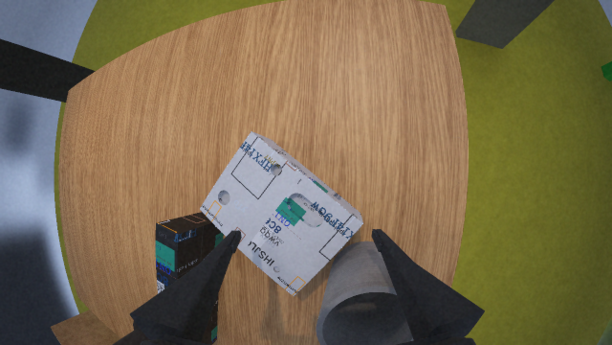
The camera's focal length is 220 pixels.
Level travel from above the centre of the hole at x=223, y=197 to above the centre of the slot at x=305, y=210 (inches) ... 3.0 inches
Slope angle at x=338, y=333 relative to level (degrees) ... 90°
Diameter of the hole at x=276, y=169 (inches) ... 0.4 inches
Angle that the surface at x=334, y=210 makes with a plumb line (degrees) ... 90°
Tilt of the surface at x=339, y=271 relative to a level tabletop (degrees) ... 89°
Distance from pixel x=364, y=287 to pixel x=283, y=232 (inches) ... 3.3 inches
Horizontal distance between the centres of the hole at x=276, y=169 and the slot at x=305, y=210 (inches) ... 1.6 inches
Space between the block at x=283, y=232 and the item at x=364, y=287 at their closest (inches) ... 0.4 inches
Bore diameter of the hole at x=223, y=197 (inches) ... 0.5 inches
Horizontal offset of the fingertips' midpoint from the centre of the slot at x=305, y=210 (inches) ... 0.5 inches
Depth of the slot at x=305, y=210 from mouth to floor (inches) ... 0.3 inches
